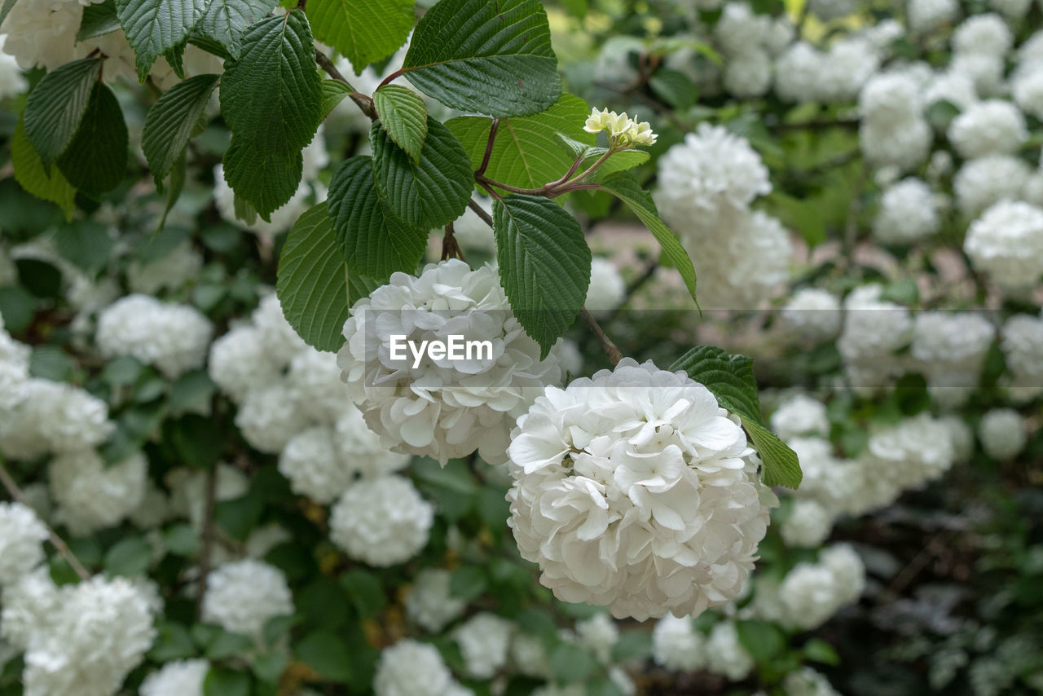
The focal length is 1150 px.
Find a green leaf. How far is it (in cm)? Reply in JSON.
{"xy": [540, 264], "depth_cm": 35.7}
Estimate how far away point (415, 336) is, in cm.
35.6
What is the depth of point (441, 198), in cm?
35.2
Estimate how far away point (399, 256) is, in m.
0.37
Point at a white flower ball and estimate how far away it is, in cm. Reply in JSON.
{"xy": [635, 492], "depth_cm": 32.5}
